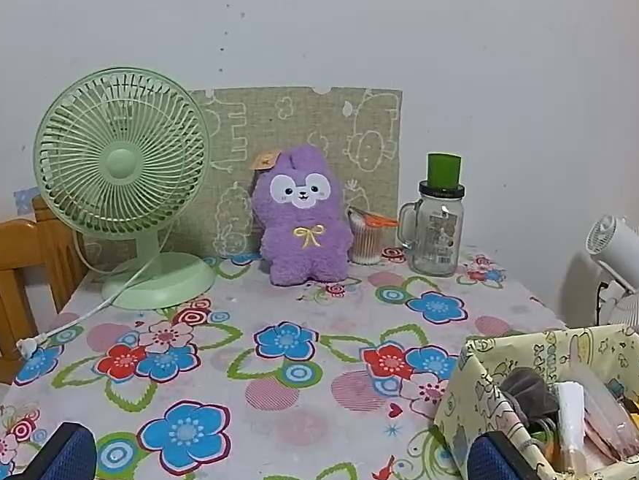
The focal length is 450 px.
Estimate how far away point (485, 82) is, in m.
0.688
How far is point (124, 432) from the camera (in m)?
0.389
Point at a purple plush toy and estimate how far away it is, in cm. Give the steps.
Position in the image: (308, 238)
Endpoints: (264, 227), (344, 207)
Size in the image = √((344 − 264)² + (227 − 207)²) = 82 px
True size ≈ 12.5 cm
Distance = focal length × true size ÷ size in the image = 450 × 12.5 ÷ 82 = 68.6 cm
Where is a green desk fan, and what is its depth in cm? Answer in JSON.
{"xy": [122, 145], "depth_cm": 46.8}
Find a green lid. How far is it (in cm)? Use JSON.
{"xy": [442, 165], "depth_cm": 61.6}
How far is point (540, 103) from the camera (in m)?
0.709
